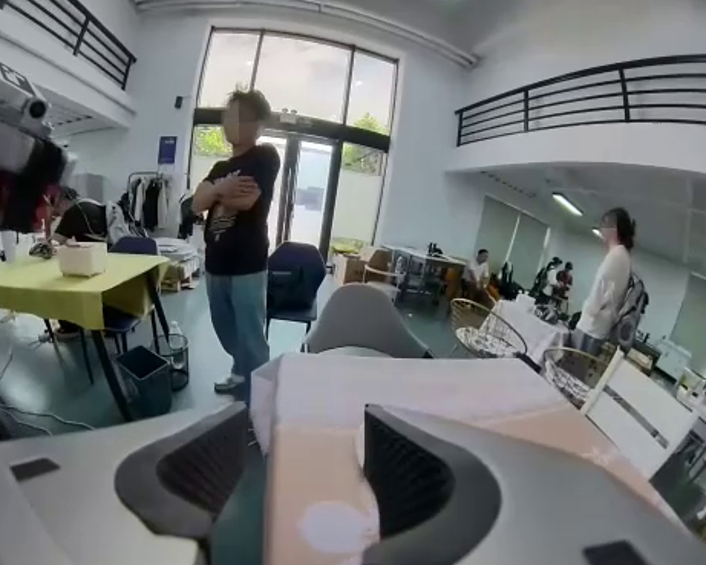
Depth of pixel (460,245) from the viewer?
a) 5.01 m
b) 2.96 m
a
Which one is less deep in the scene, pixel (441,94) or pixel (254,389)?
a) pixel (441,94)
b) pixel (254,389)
b
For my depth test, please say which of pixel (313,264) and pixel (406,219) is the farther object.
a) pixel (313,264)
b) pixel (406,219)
b
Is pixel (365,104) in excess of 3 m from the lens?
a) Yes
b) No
a
